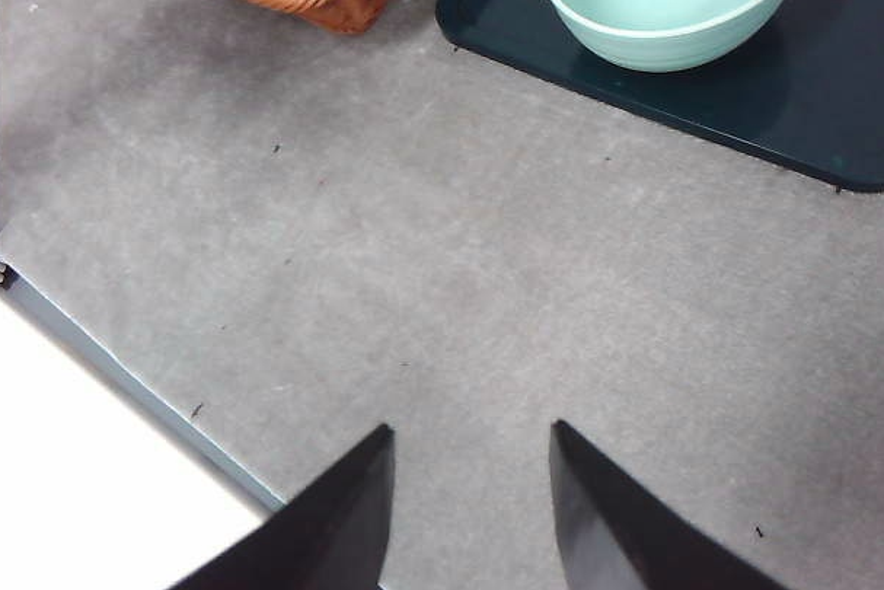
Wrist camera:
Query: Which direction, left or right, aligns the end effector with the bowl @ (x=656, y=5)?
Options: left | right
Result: right
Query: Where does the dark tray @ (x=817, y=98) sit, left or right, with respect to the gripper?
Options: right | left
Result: right
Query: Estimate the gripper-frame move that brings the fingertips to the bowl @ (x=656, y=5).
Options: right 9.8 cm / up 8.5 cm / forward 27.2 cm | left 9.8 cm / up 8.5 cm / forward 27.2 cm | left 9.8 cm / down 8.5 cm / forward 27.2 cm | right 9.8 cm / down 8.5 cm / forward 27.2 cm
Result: right 9.8 cm / up 8.5 cm / forward 27.2 cm
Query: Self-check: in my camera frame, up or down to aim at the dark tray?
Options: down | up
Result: up
